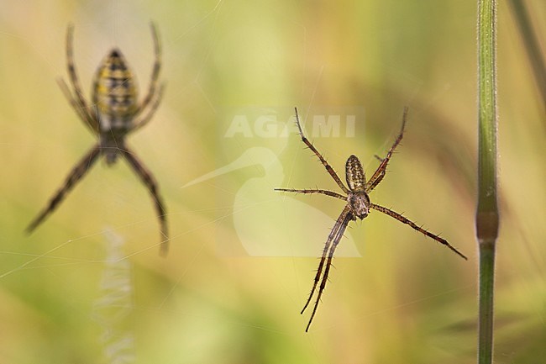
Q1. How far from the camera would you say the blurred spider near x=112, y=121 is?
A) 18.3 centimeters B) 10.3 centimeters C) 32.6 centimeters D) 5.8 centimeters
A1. B

